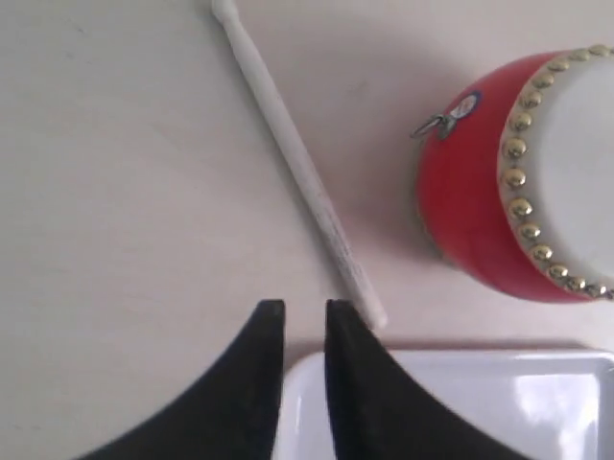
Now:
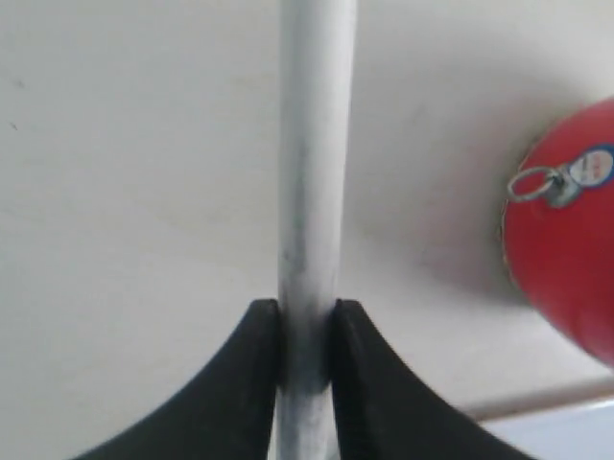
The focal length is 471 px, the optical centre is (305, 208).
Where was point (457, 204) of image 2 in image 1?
[384, 164]
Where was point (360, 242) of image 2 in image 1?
[305, 181]
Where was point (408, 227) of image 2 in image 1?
[344, 175]
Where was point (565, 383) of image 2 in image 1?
[474, 337]
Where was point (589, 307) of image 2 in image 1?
[463, 208]
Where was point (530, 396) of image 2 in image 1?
[443, 342]
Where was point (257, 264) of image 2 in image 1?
[222, 182]
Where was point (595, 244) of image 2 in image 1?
[463, 155]
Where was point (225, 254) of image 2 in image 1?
[198, 170]
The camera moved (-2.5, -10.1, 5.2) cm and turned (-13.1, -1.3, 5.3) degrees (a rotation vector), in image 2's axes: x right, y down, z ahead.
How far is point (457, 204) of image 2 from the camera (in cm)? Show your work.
Same point in image 1: (384, 164)
Lens distortion: small
With the camera's turn undone = (384, 164) rotated by (13.1, 1.3, -5.3) degrees = (390, 42)
Shift in y = 42 - 204 = -162 px
Pixels from centre = 42 - 208 = -166 px
Depth = (focal length * move down - pixels from centre * move ahead) / shift = (471 * (-10.1) - (-166) * 5.2) / (-162) = (-4757.1 - (-863.2)) / (-162) = -3893.9 / (-162) = 24.0 cm
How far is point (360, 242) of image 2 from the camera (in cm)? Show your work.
Same point in image 1: (305, 181)
Lens distortion: small
With the camera's turn undone = (305, 181) rotated by (13.1, 1.3, -5.3) degrees = (308, 69)
Shift in y = 69 - 242 = -173 px
Pixels from centre = 69 - 208 = -139 px
Depth = (focal length * move down - pixels from centre * move ahead) / shift = (471 * (-10.1) - (-139) * 5.2) / (-173) = (-4757.1 - (-722.8)) / (-173) = -4034.3 / (-173) = 23.3 cm
